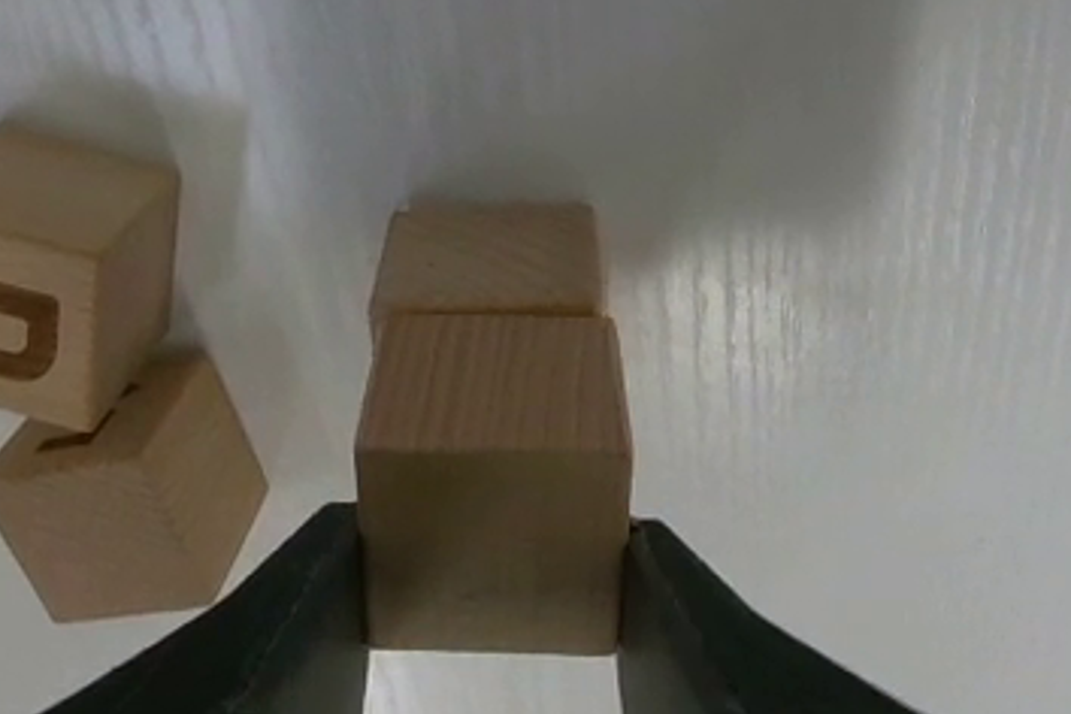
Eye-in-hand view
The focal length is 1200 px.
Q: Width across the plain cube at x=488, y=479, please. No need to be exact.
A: Approx. 3 cm.
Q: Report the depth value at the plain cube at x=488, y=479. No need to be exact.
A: Approx. 13 cm.
